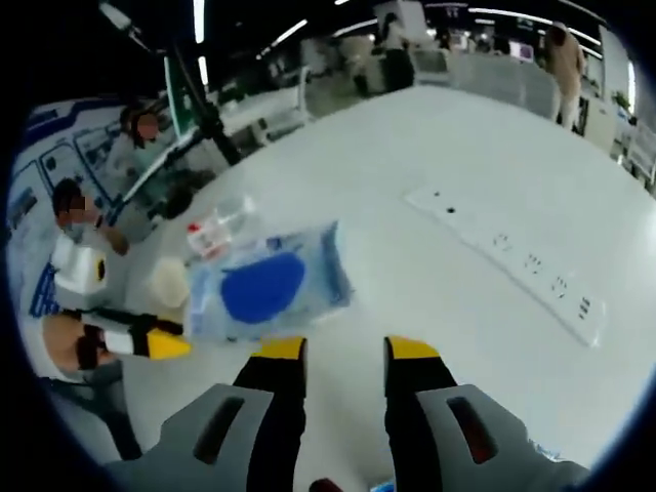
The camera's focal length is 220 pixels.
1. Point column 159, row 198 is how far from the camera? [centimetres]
About 119.4 centimetres.
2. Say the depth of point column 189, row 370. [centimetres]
About 17.4 centimetres.
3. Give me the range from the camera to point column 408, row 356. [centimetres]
About 8.2 centimetres.
